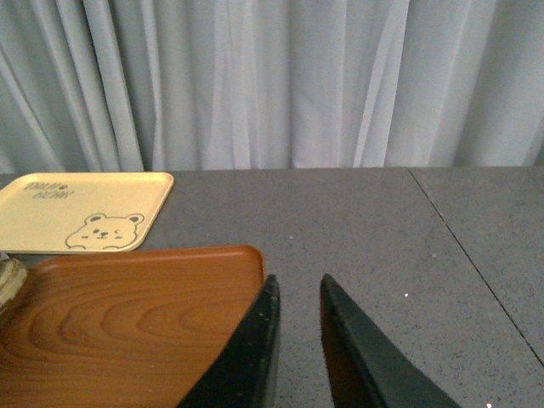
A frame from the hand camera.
Input: Distance between the spot at pixel (x=491, y=376) and the brown wood-grain tray near (x=127, y=314) please
Give it in millimetres.
Output: 384
Input: In this picture, how far from the camera is the spot at pixel (x=162, y=58), in millimetres?
Output: 565
Input: Estimate the distance from the camera to the brown wood-grain tray near (x=127, y=314). Give it in millimetres.
Output: 387
Input: Order the spot at pixel (x=155, y=13) and the spot at pixel (x=500, y=291) by distance to the camera: which is closest?
Output: spot at pixel (x=500, y=291)
Input: Which one is more in the foreground, the spot at pixel (x=287, y=39) or the spot at pixel (x=491, y=376)?
Output: spot at pixel (x=491, y=376)
Input: Camera-to-spot at pixel (x=529, y=95) range, in millimetres?
Output: 591
Input: How far off is the spot at pixel (x=334, y=36) from whoever took this picture, in millimetres?
Output: 522
Input: Estimate, in the real 3D scene, the distance from the spot at pixel (x=529, y=95) to the spot at pixel (x=500, y=291). Give it in millimetres.
Output: 393
